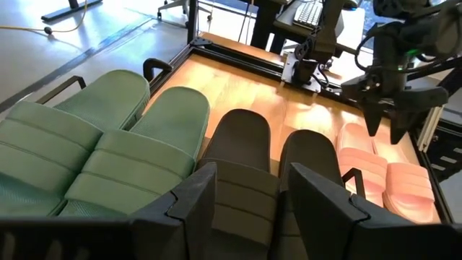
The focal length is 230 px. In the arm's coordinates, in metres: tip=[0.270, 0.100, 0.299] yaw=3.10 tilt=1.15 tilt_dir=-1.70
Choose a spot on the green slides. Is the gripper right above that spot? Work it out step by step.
Green slides: at (108, 144)
Going straight down, the gripper lands at: (222, 250)
Gap right in the picture: about -0.106 m
Gap up in the picture: about 0.072 m
Picture right, in the arm's axes = (cos(yaw), sin(yaw)) = (cos(3.10), sin(3.10)) = (-0.999, 0.042)
Picture up, in the arm's axes = (-sin(yaw), cos(yaw)) = (-0.042, -0.999)
Move = gap right * picture right + gap up * picture up = -0.106 * (-0.999, 0.042) + 0.072 * (-0.042, -0.999) = (0.103, -0.076) m
Target = tip + move = (0.270, 0.100) + (0.103, -0.076) = (0.373, 0.024) m
Length of the move = sqrt(0.103^2 + (-0.076)^2) = 0.128 m
Lined up (within 0.02 m)? 0.128 >= 0.02, so no
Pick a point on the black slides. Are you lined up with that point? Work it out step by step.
Black slides: at (245, 180)
Going straight down, the gripper lands at: (222, 250)
Gap right in the picture: about 0.018 m
Gap up in the picture: about 0.059 m
Picture right, in the arm's axes = (cos(yaw), sin(yaw)) = (cos(3.10), sin(3.10)) = (-0.999, 0.042)
Picture up, in the arm's axes = (-sin(yaw), cos(yaw)) = (-0.042, -0.999)
Move = gap right * picture right + gap up * picture up = 0.018 * (-0.999, 0.042) + 0.059 * (-0.042, -0.999) = (-0.020, -0.058) m
Target = tip + move = (0.270, 0.100) + (-0.020, -0.058) = (0.250, 0.042) m
Length of the move = sqrt((-0.020)^2 + (-0.058)^2) = 0.061 m
Lined up (within 0.02 m)? 0.061 >= 0.02, so no
